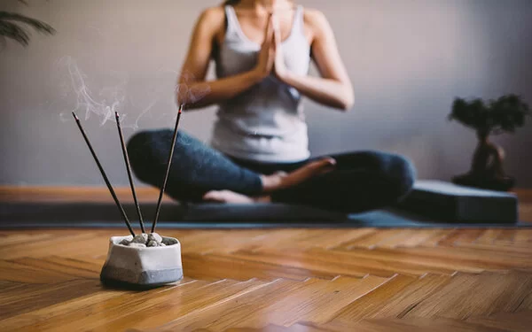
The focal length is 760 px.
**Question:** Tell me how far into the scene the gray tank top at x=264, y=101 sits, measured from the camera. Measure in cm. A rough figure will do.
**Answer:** about 188 cm

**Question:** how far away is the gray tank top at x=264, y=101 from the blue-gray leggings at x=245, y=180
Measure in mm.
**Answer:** about 232 mm

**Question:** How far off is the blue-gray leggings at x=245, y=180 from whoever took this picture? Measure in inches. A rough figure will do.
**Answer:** about 69 in

